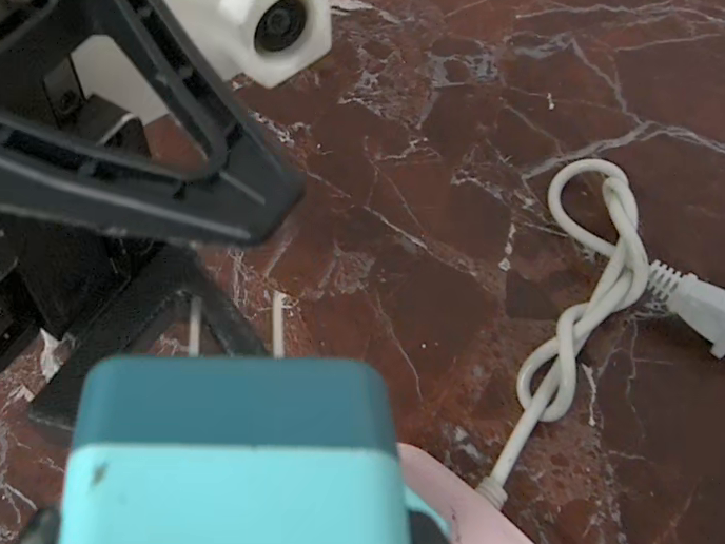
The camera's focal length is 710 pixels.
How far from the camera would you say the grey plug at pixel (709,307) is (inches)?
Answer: 14.4 in
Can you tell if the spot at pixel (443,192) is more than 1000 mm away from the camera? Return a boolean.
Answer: False
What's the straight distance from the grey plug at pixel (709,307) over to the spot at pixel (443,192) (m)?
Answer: 0.137 m
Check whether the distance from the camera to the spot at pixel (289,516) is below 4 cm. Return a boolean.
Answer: False
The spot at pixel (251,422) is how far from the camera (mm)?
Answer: 91 mm
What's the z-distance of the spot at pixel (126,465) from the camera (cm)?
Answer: 8.5 cm
